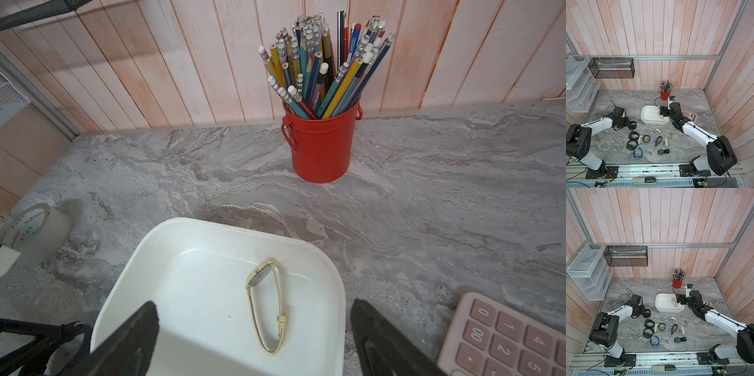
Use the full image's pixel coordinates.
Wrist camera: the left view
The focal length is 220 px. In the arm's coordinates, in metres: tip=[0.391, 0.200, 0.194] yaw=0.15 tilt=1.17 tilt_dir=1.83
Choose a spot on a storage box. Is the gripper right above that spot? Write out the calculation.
Storage box: at (194, 230)
Where the gripper would land: (300, 353)
Gap right in the image ≈ -0.122 m
Gap up in the image ≈ 0.127 m
Image right, in the arm's axes = (cos(yaw), sin(yaw)) = (cos(0.15), sin(0.15)) = (0.989, 0.149)
Image up, in the arm's axes = (-sin(yaw), cos(yaw)) = (-0.149, 0.989)
Move = gap right * image right + gap up * image up = -0.122 * (0.989, 0.149) + 0.127 * (-0.149, 0.989) = (-0.140, 0.107) m
Target = tip + move = (0.391, 0.200) + (-0.140, 0.107) = (0.251, 0.307) m
Distance to move = sqrt((-0.140)^2 + 0.107^2) = 0.176 m
Lined up (within 0.02 m)? 0.176 >= 0.02, so no
